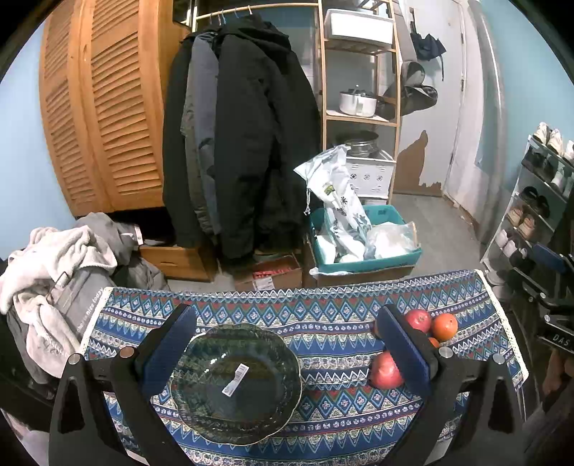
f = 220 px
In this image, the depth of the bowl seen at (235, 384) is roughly 34.6 centimeters.
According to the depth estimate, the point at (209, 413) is 29.3 centimeters from the camera.
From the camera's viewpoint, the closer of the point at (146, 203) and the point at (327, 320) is the point at (327, 320).
